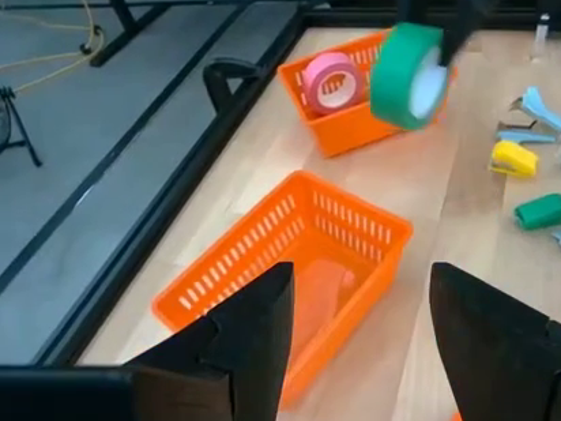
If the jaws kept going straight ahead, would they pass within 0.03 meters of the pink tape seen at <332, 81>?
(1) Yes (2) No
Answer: (1) Yes
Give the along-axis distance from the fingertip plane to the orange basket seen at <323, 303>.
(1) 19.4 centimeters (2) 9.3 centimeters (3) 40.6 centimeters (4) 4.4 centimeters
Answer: (1) 19.4 centimeters
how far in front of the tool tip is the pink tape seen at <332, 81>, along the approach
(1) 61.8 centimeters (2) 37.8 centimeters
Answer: (2) 37.8 centimeters
